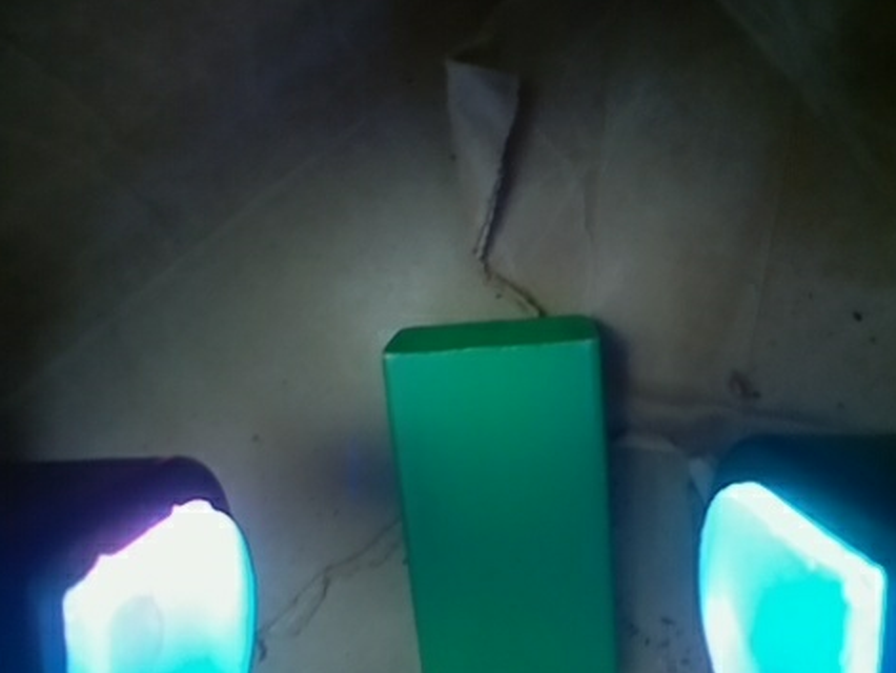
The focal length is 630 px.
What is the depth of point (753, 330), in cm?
9.8
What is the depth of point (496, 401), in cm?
8.8
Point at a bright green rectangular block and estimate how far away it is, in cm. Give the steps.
Pixel: (498, 426)
Endpoints: (407, 533), (607, 520)
Span in pixels = sqrt((607 - 407)^2 + (533 - 520)^2) = 200 px
True span ≈ 2.8 cm
Depth = focal length * true span / span in pixels = 630 * 2.8 / 200 = 8.8 cm
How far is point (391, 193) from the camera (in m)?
0.106
